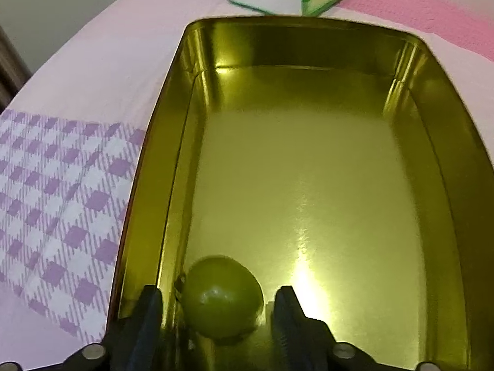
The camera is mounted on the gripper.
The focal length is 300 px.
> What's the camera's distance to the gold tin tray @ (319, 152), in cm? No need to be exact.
18 centimeters.
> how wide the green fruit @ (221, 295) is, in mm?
I'd say 34 millimeters.
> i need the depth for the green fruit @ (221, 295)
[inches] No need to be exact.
Maybe 5 inches.
